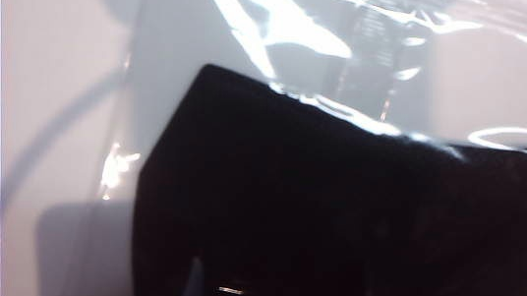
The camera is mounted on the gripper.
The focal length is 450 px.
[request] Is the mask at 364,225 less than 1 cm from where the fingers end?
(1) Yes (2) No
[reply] 2
